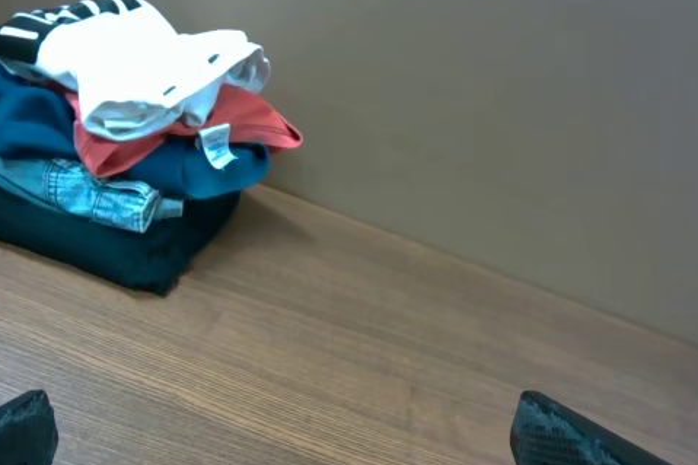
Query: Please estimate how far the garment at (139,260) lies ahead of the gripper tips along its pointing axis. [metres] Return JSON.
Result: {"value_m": 0.259}
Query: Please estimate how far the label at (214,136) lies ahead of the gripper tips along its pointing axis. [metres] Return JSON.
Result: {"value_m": 0.341}
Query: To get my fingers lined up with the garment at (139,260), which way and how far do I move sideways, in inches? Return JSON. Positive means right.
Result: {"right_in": -4.6}
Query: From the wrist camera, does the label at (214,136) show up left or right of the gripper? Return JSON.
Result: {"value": "left"}
